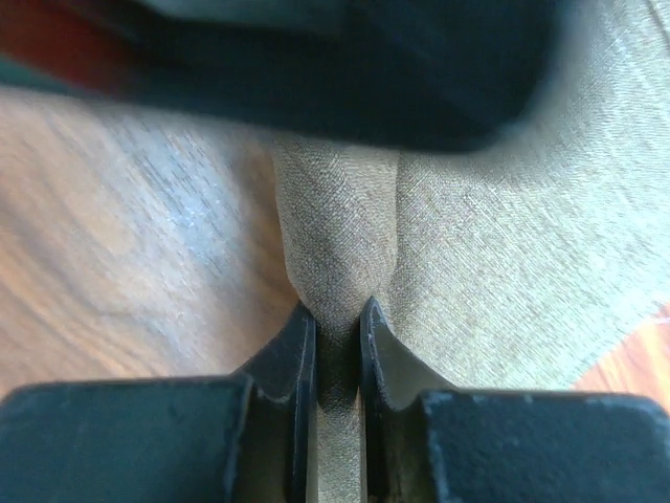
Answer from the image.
[request] State whether the cloth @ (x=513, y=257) appears left or right of the gripper.
[reply] right
